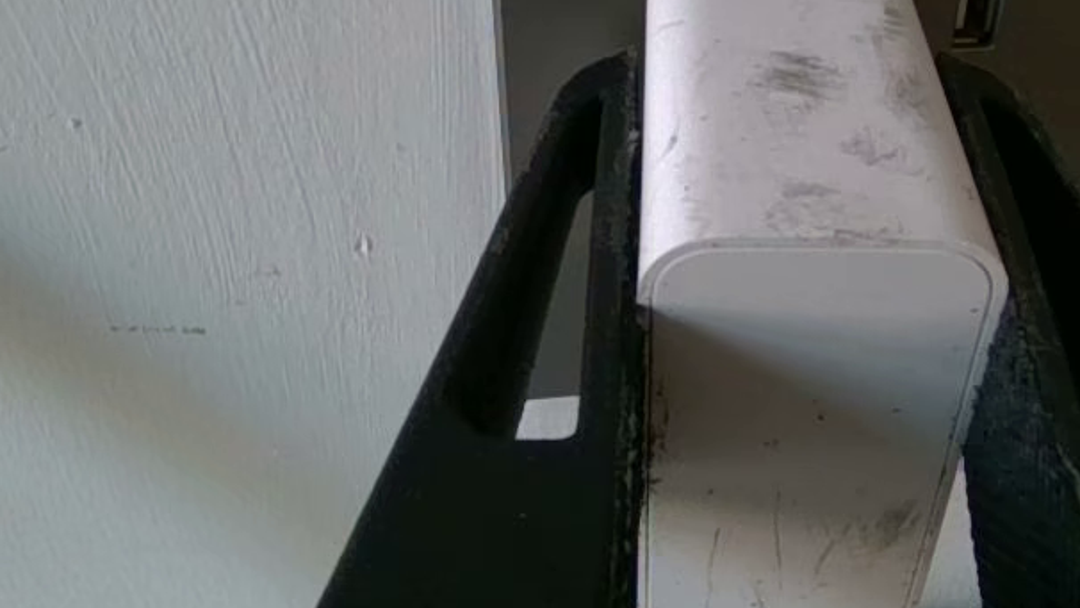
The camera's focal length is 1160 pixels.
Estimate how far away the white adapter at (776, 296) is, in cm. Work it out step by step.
True size ≈ 3.0 cm
Edge pixels: (638, 296), (1006, 296)
Size in pixels = 1006 − 638 = 368 px
Depth = focal length × true size ÷ size in pixels = 1160 × 3.0 ÷ 368 = 9.5 cm
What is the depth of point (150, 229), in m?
0.155
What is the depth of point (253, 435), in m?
0.175
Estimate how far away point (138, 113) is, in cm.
14.6
